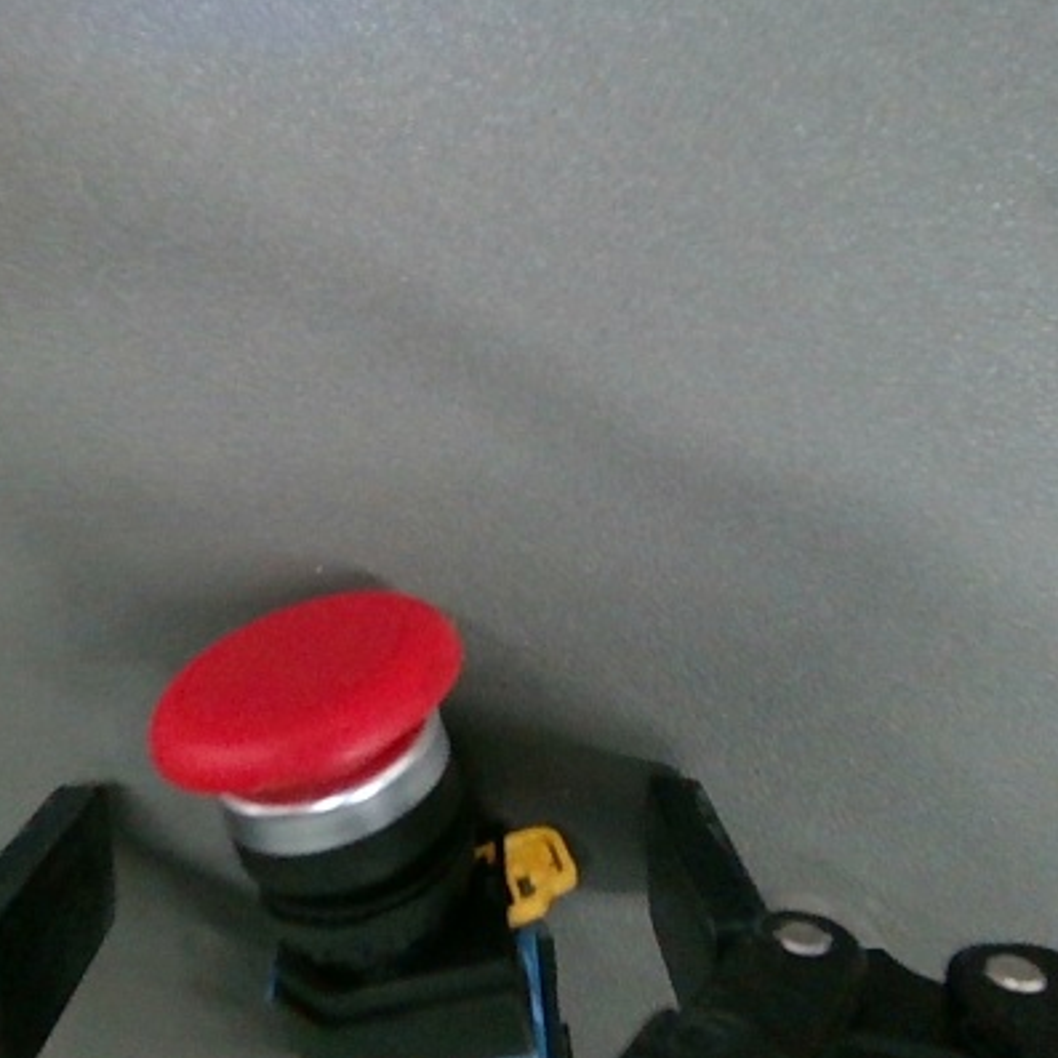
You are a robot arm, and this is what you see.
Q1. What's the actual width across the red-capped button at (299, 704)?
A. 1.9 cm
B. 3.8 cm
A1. B

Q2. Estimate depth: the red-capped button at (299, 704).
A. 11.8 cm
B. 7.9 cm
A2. A

